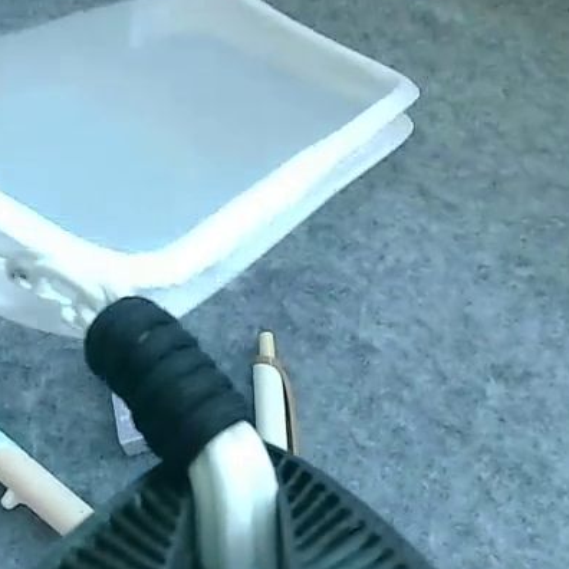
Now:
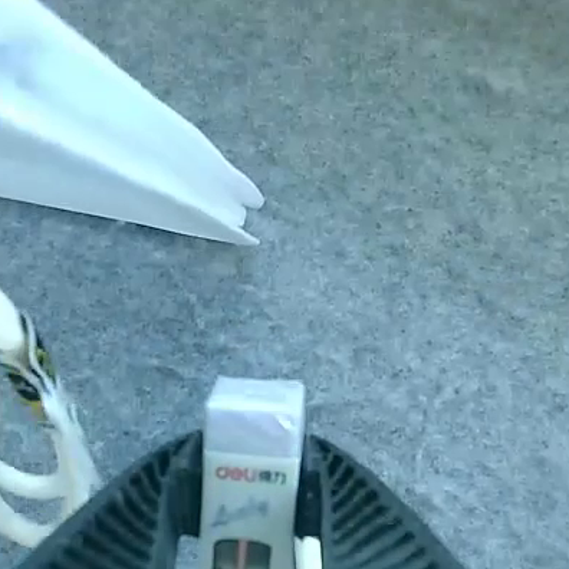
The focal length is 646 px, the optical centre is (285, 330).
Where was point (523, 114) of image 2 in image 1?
[463, 42]
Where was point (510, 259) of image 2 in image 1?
[447, 157]
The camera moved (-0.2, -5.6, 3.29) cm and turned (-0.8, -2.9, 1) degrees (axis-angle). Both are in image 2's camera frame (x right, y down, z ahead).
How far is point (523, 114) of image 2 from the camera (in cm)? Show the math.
Same point in image 1: (463, 42)
Lens distortion: small
With the camera's turn undone = (463, 42) rotated by (0.8, 2.9, -1) degrees = (495, 23)
Disparity in y = 23 − 114 = -91 px
Pixels from centre = 23 − 330 = -307 px
Depth = (focal length × move down − pixels from centre × move ahead) ÷ disparity = (646 × (-5.6) − (-307) × 3.29) ÷ (-91) = (-3617.6 − (-1010.03)) ÷ (-91) = -2607.57 ÷ (-91) = 28.7 cm
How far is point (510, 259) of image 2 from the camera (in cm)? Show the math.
Same point in image 1: (447, 157)
Lens distortion: small
With the camera's turn undone = (447, 157) rotated by (0.8, 2.9, -1) degrees = (480, 142)
Disparity in y = 142 − 259 = -117 px
Pixels from centre = 142 − 330 = -188 px
Depth = (focal length × move down − pixels from centre × move ahead) ÷ disparity = (646 × (-5.6) − (-188) × 3.29) ÷ (-117) = (-3617.6 − (-618.52)) ÷ (-117) = -2999.08 ÷ (-117) = 25.6 cm
